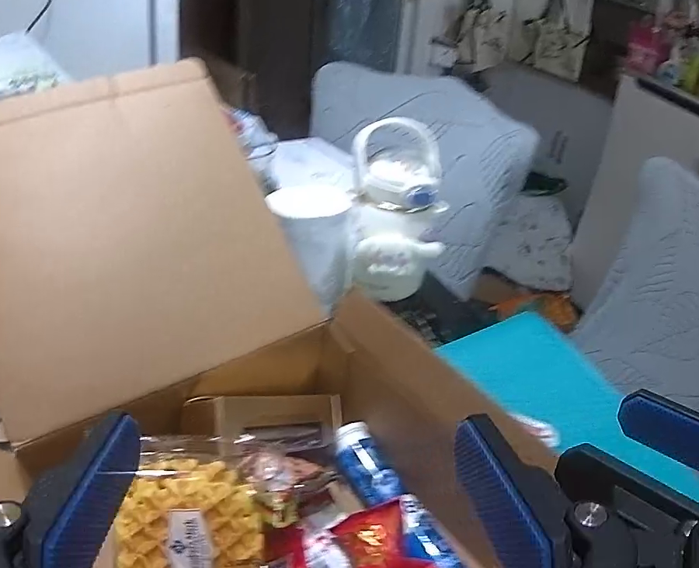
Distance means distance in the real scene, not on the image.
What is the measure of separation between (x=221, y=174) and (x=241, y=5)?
3541 mm

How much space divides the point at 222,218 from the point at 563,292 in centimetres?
156.5

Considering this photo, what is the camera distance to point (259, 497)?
0.240m

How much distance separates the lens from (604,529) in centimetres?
6.7

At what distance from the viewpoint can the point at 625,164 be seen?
1.441 metres

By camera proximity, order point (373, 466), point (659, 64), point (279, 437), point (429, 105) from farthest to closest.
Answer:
1. point (659, 64)
2. point (429, 105)
3. point (373, 466)
4. point (279, 437)

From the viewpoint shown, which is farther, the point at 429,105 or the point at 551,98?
the point at 551,98

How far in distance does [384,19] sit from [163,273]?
1848 mm

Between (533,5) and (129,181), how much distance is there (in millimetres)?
2321

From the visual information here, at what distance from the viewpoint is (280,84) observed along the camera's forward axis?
3013 mm

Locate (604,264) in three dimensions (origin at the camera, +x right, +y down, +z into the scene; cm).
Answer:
(93.6, -7.2, 156.3)

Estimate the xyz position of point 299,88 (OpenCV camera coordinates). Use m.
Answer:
(-0.298, -1.254, 2.871)

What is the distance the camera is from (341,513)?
0.988ft

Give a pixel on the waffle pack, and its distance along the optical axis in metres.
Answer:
(186, 545), 0.199 metres

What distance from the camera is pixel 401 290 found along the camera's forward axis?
1.671ft

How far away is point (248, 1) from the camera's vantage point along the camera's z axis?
3068 millimetres

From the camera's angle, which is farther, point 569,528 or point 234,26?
point 234,26

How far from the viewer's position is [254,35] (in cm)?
312.4

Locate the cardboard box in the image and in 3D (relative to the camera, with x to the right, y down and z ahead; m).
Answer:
[395,352], at (0.029, 0.043, 0.296)
